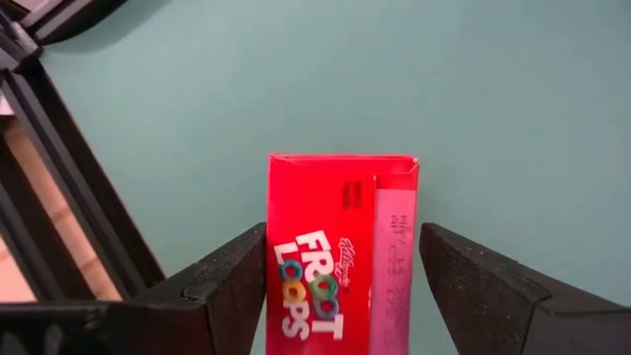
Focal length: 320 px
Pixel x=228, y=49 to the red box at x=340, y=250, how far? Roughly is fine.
18 cm.
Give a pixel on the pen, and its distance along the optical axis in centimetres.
Can't see any pen.
